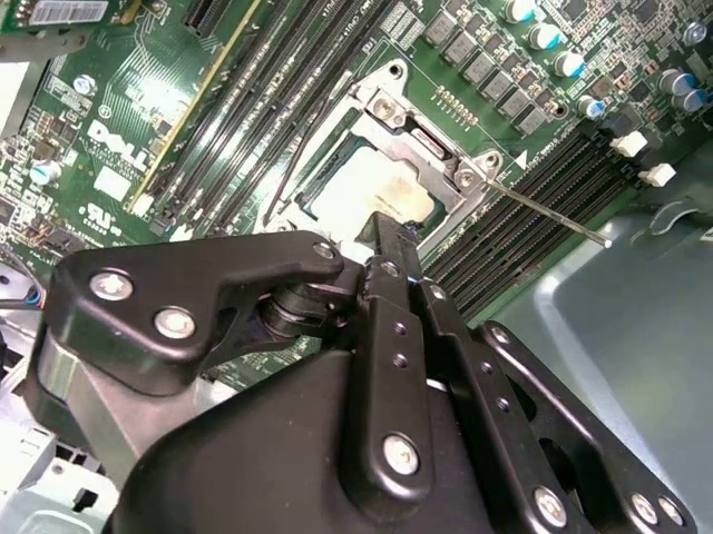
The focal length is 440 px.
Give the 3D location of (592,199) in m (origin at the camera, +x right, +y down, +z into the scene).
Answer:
(0.106, -0.029, 0.195)

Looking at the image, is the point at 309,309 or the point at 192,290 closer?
the point at 192,290

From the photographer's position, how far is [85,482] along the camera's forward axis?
0.185 meters

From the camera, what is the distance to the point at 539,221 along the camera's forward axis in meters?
0.201

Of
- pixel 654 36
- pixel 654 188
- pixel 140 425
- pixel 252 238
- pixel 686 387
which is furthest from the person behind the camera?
pixel 654 188

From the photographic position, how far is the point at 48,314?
67mm

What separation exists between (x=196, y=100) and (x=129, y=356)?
112 millimetres

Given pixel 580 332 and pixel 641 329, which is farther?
pixel 580 332

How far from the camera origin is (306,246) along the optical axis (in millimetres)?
110

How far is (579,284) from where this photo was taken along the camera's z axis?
204 mm

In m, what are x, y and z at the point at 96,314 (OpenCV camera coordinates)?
(-0.037, 0.007, 0.063)

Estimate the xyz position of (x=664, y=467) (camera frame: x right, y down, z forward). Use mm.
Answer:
(94, 62, 132)

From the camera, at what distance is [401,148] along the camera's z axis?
0.590ft

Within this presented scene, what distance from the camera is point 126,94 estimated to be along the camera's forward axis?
0.580 ft

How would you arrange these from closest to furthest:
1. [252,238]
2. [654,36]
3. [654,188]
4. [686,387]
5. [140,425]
1. [140,425]
2. [252,238]
3. [686,387]
4. [654,36]
5. [654,188]

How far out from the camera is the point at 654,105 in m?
0.178

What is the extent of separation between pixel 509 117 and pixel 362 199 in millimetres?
68

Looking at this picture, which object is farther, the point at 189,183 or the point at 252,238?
the point at 189,183

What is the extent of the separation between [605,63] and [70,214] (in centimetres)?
23.9

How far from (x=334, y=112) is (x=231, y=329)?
115 mm

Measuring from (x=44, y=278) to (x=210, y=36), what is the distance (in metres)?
0.149

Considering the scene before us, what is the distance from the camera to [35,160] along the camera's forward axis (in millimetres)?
191

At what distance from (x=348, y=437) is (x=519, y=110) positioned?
0.498ft
